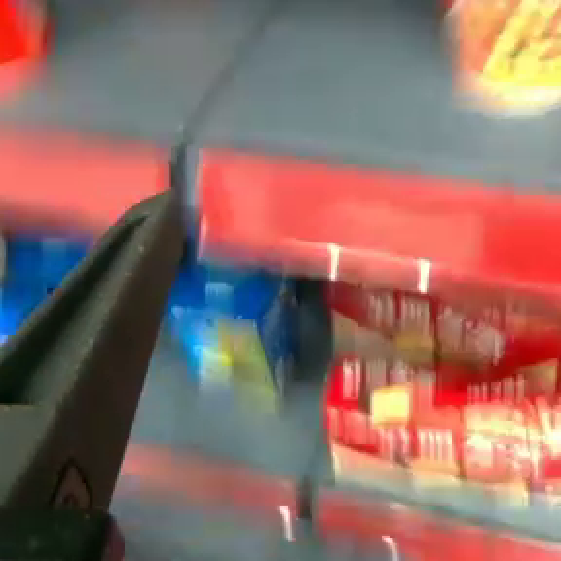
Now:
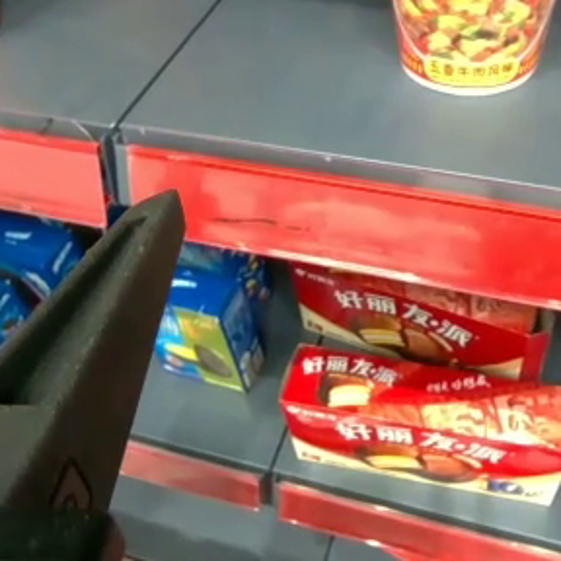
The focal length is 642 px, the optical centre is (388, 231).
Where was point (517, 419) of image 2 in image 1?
[558, 420]
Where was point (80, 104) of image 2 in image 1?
[143, 112]
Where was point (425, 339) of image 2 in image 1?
[461, 342]
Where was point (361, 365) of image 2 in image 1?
[399, 368]
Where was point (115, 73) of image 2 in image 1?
[178, 78]
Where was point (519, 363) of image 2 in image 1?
[555, 364]
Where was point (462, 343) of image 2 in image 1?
[497, 345]
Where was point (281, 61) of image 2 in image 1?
[341, 65]
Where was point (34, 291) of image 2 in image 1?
hidden
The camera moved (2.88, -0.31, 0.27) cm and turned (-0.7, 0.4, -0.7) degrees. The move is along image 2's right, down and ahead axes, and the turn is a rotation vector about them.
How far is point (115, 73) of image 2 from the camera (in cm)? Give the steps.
Match in image 1: (178, 78)
Lens distortion: small
Without the rotation = (178, 78) rotated by (0.7, -0.4, 0.7) degrees = (174, 67)
Parallax in x = 174 - 115 = 59 px
Pixels from centre = 174 - 388 = -214 px
Depth = (focal length * move right - pixels from centre * move ahead) / parallax = (642 * 2.88 - (-214) * 0.27) / 59 = (1848.96 - (-57.78)) / 59 = 1906.74 / 59 = 32.3 cm
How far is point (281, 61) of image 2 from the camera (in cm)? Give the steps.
Match in image 1: (341, 65)
Lens distortion: small
Without the rotation = (341, 65) rotated by (0.7, -0.4, 0.7) degrees = (338, 56)
Parallax in x = 338 - 281 = 57 px
Pixels from centre = 338 - 388 = -50 px
Depth = (focal length * move right - pixels from centre * move ahead) / parallax = (642 * 2.88 - (-50) * 0.27) / 57 = (1848.96 - (-13.5)) / 57 = 1862.46 / 57 = 32.7 cm
